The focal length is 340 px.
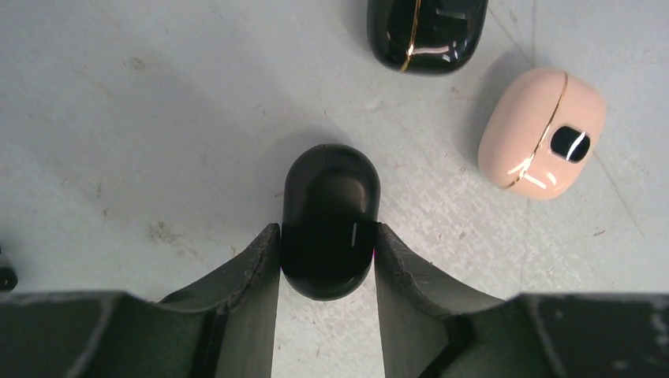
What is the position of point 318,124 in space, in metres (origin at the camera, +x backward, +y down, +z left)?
(-0.147, -0.028, 0.008)

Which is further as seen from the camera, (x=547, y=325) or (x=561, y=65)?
(x=561, y=65)

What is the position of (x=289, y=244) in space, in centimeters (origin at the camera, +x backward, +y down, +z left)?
(-13.5, 2.2, 1.9)

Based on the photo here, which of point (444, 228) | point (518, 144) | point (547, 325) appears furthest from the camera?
point (444, 228)

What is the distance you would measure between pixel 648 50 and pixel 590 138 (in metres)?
0.062

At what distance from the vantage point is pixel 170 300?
0.070 m

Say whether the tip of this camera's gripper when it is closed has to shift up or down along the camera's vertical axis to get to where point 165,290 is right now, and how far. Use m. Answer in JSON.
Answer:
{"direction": "down", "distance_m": 0.029}

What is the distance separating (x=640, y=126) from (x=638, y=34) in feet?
0.141

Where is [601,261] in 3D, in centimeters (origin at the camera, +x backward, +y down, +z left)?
(-18.0, 3.9, -14.2)

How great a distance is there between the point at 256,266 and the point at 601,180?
0.174 m

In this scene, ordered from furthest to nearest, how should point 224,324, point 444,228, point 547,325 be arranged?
point 444,228, point 224,324, point 547,325

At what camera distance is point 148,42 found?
13.2cm

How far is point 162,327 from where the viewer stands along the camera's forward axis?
4.6cm

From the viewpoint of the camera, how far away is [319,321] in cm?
16.9

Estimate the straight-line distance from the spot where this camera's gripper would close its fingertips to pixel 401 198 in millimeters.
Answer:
37

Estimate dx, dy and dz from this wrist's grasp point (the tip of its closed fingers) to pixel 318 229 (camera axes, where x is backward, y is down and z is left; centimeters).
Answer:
(1.8, -0.2, 0.5)

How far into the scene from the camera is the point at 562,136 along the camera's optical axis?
0.443ft

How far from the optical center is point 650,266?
0.606 ft

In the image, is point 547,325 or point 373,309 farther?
point 373,309

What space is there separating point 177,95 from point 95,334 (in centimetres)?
12.1

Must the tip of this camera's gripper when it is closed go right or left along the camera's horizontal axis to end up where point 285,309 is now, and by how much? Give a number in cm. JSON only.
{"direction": "left", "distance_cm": 2.3}

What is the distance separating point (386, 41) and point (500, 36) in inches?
2.32

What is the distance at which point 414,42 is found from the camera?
0.123 metres

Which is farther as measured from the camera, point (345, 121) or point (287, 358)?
point (287, 358)

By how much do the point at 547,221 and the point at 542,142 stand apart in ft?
0.183

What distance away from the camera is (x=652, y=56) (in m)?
0.157

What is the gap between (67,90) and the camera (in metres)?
0.133
